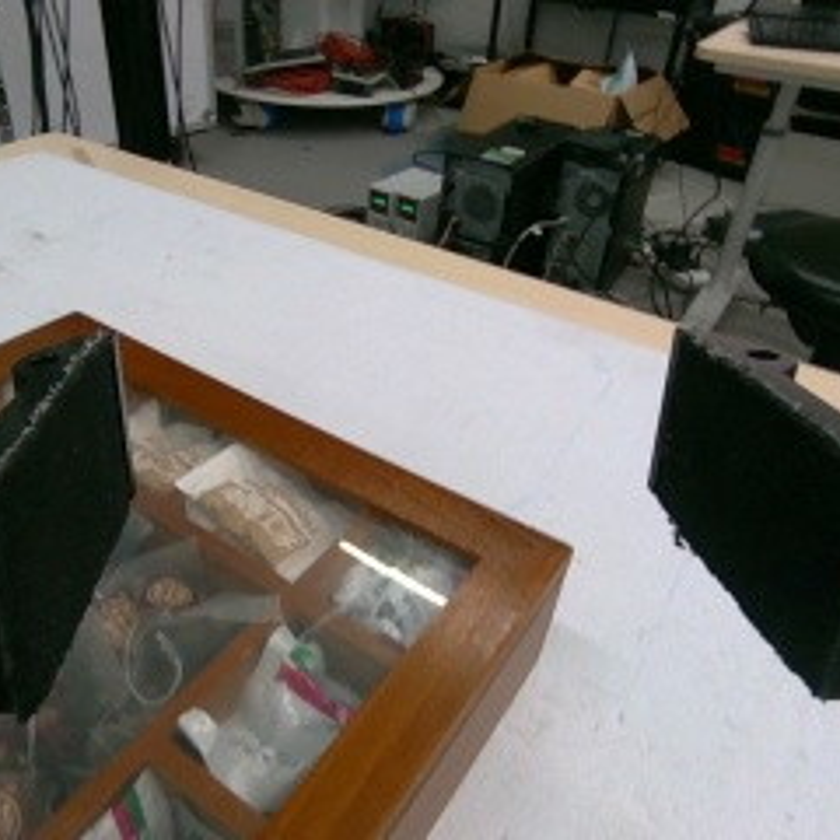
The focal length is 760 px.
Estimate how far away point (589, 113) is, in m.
2.302
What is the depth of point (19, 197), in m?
0.644
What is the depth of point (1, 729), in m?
0.209
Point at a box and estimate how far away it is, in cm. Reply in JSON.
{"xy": [530, 85], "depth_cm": 240.1}
